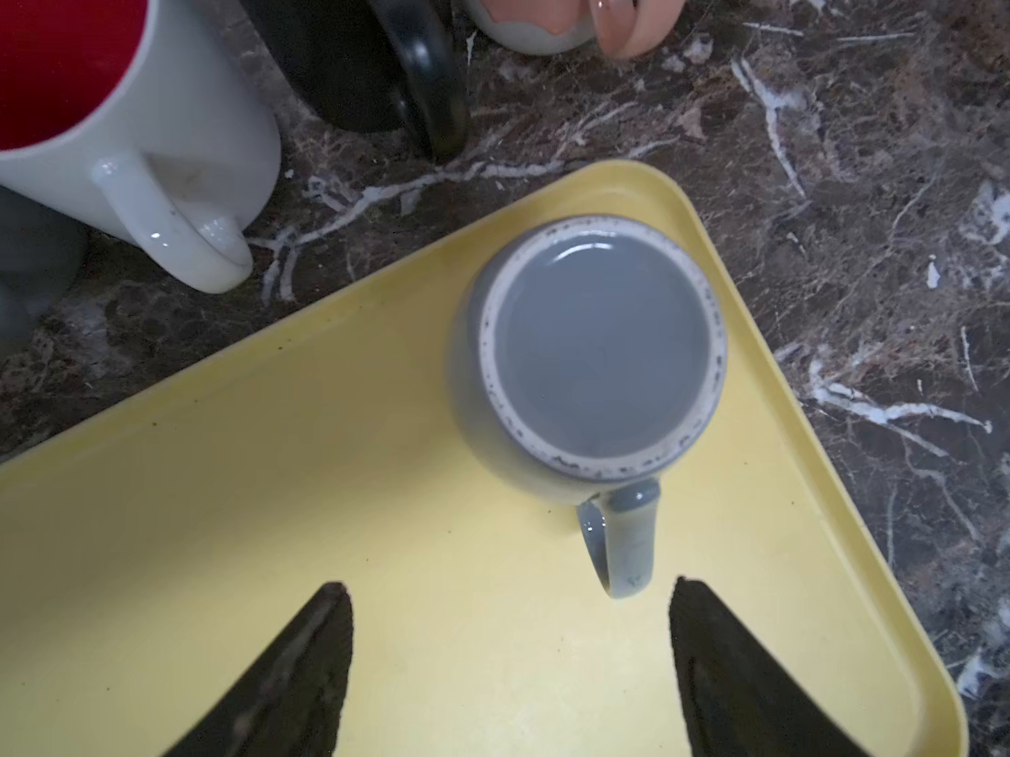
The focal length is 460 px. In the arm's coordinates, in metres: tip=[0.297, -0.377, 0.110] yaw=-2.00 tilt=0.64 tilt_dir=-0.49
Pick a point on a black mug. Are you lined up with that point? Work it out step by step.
Black mug: at (342, 11)
Spot straight below the gripper: (495, 527)
Gap right in the picture ≈ -0.051 m
Gap up in the picture ≈ 0.159 m
Picture right, in the arm's axes = (cos(yaw), sin(yaw)) = (cos(-2.00), sin(-2.00)) = (-0.416, -0.909)
Picture up, in the arm's axes = (-sin(yaw), cos(yaw)) = (0.909, -0.416)
Move = gap right * picture right + gap up * picture up = -0.051 * (-0.416, -0.909) + 0.159 * (0.909, -0.416) = (0.166, -0.020) m
New position = tip + move = (0.297, -0.377) + (0.166, -0.020) = (0.463, -0.397) m
Length of the move = sqrt(0.166^2 + (-0.020)^2) = 0.167 m
Lined up (within 0.02 m)? 0.167 >= 0.02, so no
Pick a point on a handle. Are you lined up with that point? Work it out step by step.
Handle: at (201, 254)
Spot straight below the gripper: (495, 527)
Gap right in the picture ≈ -0.096 m
Gap up in the picture ≈ 0.088 m
Picture right, in the arm's axes = (cos(yaw), sin(yaw)) = (cos(-2.00), sin(-2.00)) = (-0.416, -0.909)
Picture up, in the arm's axes = (-sin(yaw), cos(yaw)) = (0.909, -0.416)
Move = gap right * picture right + gap up * picture up = -0.096 * (-0.416, -0.909) + 0.088 * (0.909, -0.416) = (0.120, 0.051) m
New position = tip + move = (0.297, -0.377) + (0.120, 0.051) = (0.417, -0.326) m
Length of the move = sqrt(0.120^2 + 0.051^2) = 0.130 m
Lined up (within 0.02 m)? 0.130 >= 0.02, so no
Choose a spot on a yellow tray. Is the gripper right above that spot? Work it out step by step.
Yellow tray: at (79, 593)
Spot straight below the gripper: (495, 527)
Gap right in the picture ≈ -0.163 m
Gap up in the picture ≈ -0.023 m
Picture right, in the arm's axes = (cos(yaw), sin(yaw)) = (cos(-2.00), sin(-2.00)) = (-0.416, -0.909)
Picture up, in the arm's axes = (-sin(yaw), cos(yaw)) = (0.909, -0.416)
Move = gap right * picture right + gap up * picture up = -0.163 * (-0.416, -0.909) + (-0.023) * (0.909, -0.416) = (0.047, 0.158) m
New position = tip + move = (0.297, -0.377) + (0.047, 0.158) = (0.344, -0.219) m
Length of the move = sqrt(0.047^2 + 0.158^2) = 0.165 m
Lined up (within 0.02 m)? 0.165 >= 0.02, so no
